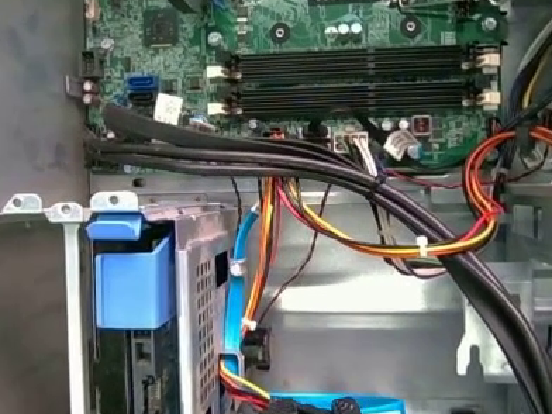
Guess how far point 106,64 is from the lens. Tell me briefly.

Point 106,64 has a depth from the camera of 33.8 cm.

How far apart are point 106,64 and point 52,4 in real space, point to point? Tell me briefly.

The distance of point 106,64 from point 52,4 is about 4.4 cm.

What's the z-distance of point 147,96 from the camera? Tell me briefly.

Relative to the camera, point 147,96 sits at a depth of 32.7 cm.

Compute the depth of point 23,45 in camera coordinates. Tell me briefly.

The depth of point 23,45 is 28.1 cm.

Can you tell how much farther the camera is from point 375,237 than from point 0,34? Tell me briefly.

Measured from the camera, point 375,237 sits behind point 0,34 by 7.8 cm.

Farther one, point 255,159 or point 52,4? Tell me briefly.

Depth comparison of point 255,159 and point 52,4: the farther is point 52,4.

